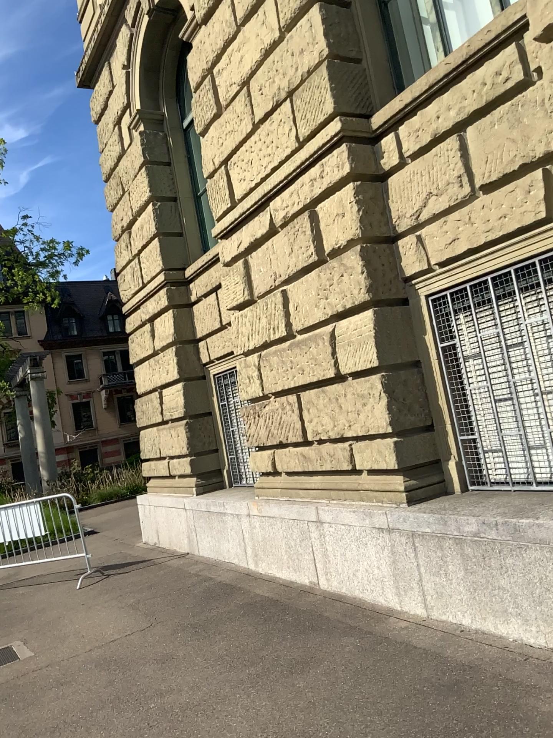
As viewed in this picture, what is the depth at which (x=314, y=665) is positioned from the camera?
3.77m

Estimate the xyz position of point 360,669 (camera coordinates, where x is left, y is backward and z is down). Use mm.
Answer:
(-501, -3625, 1816)

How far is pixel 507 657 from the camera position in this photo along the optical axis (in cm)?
346

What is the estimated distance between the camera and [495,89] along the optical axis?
3953mm

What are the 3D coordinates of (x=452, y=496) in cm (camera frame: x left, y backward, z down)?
(-133, -462, 102)

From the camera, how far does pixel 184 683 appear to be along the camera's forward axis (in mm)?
3803

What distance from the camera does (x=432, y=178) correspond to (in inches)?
177

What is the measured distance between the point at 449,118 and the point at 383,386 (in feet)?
6.50

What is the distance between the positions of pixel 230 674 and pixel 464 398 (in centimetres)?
258

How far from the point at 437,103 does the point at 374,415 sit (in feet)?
7.60

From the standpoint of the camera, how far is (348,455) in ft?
16.2

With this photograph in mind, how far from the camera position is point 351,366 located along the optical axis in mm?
4848

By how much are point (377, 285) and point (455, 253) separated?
2.20 ft

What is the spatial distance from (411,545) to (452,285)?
1889 mm

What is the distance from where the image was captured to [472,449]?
4715mm

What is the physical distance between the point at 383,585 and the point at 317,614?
0.54 m

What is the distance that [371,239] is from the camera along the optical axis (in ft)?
16.0

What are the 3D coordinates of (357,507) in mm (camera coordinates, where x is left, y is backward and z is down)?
(-652, -4883, 1163)

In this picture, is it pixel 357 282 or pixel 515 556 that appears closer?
pixel 515 556
